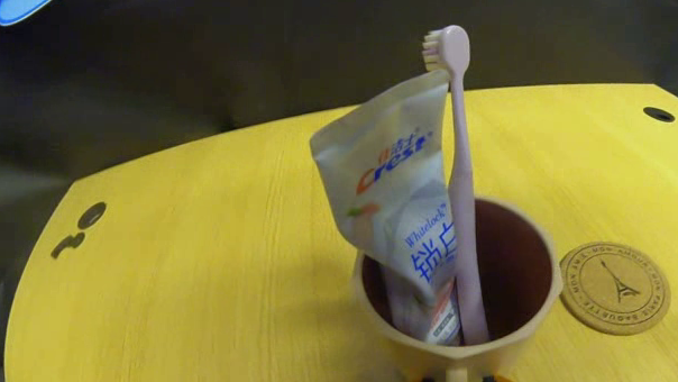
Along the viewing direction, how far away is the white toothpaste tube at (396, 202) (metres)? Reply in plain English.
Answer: The depth of the white toothpaste tube at (396, 202) is 0.091 metres.
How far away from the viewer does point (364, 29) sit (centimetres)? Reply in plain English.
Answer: Point (364, 29) sits 38.5 centimetres from the camera.
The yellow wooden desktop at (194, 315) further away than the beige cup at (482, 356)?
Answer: yes
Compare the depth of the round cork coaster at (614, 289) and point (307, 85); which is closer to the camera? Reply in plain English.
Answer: Between point (307, 85) and the round cork coaster at (614, 289), the nearer to the camera turns out to be the round cork coaster at (614, 289).
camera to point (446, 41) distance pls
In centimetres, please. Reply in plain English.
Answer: In camera coordinates, point (446, 41) has a depth of 11.4 centimetres.
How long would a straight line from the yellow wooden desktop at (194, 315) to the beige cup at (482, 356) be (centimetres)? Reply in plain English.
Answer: The vector from the yellow wooden desktop at (194, 315) to the beige cup at (482, 356) has a length of 23.1 centimetres.
